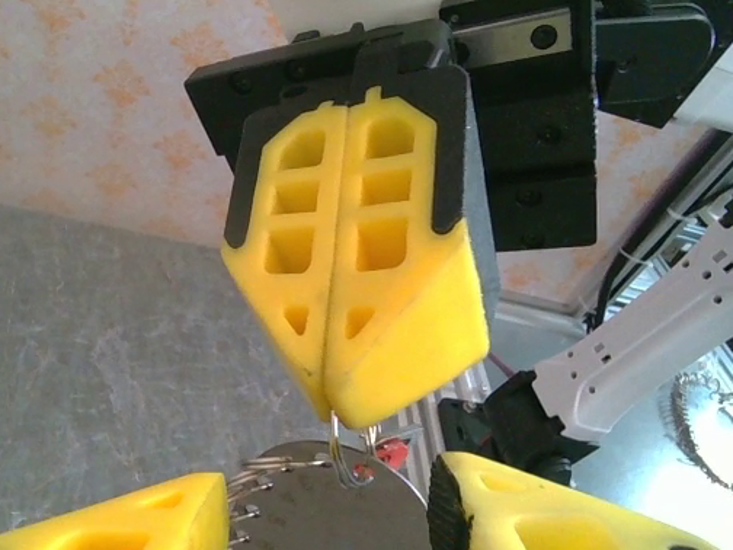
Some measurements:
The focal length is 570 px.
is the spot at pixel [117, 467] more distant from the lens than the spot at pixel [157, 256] Nope.
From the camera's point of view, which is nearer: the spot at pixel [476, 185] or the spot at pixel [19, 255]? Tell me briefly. The spot at pixel [476, 185] is the nearer one.
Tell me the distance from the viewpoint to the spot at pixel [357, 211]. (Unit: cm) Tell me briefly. 10.9 cm or so.
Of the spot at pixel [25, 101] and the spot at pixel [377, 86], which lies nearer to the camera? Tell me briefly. the spot at pixel [377, 86]
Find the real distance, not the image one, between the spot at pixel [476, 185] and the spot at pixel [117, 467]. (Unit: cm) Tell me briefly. 44.6 cm
